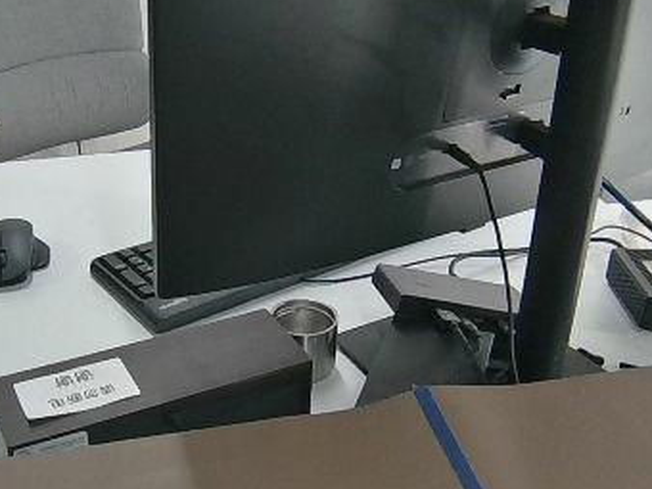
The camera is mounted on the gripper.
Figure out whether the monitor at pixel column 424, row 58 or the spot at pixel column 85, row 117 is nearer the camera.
The monitor at pixel column 424, row 58.
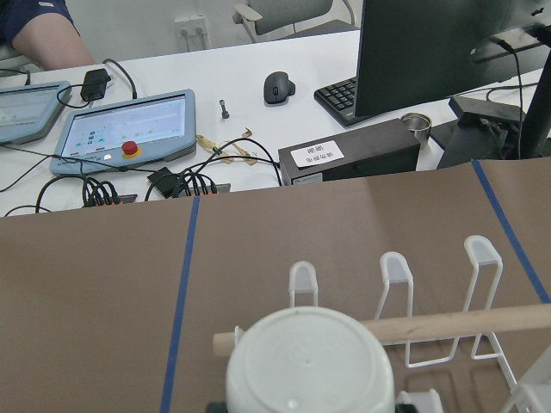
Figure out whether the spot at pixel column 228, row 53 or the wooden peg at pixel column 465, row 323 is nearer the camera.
The wooden peg at pixel column 465, row 323.
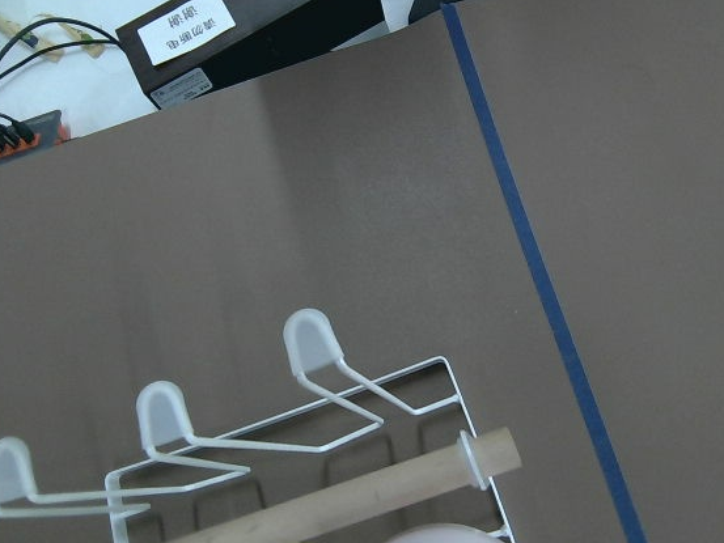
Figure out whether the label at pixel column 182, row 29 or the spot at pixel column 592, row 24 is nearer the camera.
The spot at pixel column 592, row 24.
